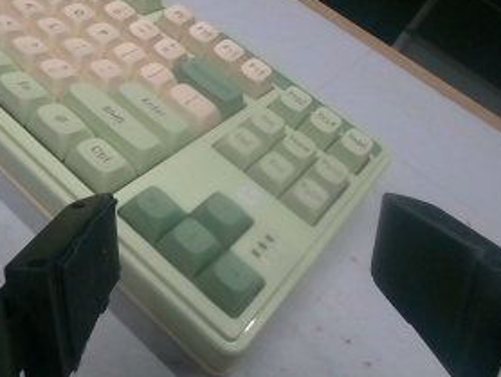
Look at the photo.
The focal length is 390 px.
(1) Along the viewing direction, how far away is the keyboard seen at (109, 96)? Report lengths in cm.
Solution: 17.5cm
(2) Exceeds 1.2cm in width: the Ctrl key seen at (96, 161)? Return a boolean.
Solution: True
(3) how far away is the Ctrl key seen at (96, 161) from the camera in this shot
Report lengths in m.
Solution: 0.145m
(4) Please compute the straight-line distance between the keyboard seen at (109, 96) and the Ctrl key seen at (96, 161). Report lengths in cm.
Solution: 4.5cm
